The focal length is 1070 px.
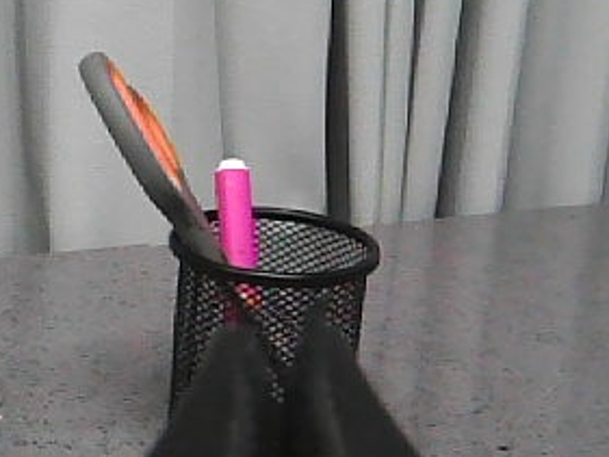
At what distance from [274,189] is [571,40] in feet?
0.968

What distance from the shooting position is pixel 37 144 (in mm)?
677

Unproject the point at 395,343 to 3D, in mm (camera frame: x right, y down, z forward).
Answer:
(50, 63, 606)

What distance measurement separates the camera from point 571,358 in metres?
0.615

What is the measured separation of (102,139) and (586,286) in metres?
0.332

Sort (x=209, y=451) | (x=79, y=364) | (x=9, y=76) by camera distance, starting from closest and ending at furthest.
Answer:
(x=209, y=451)
(x=79, y=364)
(x=9, y=76)

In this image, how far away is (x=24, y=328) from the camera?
575 millimetres

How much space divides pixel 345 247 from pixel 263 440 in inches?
15.04

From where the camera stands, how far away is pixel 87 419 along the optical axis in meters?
0.493

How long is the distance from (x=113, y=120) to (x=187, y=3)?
0.894ft

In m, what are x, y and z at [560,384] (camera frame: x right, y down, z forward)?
(0.134, 0.081, 0.580)

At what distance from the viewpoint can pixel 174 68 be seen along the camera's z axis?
2.226ft

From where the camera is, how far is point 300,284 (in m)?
0.435

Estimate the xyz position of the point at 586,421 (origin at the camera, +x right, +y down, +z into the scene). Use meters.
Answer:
(0.137, 0.093, 0.542)

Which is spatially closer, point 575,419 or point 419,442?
point 419,442

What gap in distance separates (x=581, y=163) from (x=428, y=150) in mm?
177

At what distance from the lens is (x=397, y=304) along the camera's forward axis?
26.01 inches

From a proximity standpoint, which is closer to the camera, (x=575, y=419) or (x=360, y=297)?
(x=360, y=297)

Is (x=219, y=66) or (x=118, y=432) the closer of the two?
(x=118, y=432)

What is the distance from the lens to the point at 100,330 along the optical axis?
582mm

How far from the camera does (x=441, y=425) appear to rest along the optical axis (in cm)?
52.2

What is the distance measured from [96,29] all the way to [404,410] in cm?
30.1

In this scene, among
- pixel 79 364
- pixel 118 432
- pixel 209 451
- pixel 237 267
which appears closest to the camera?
pixel 209 451
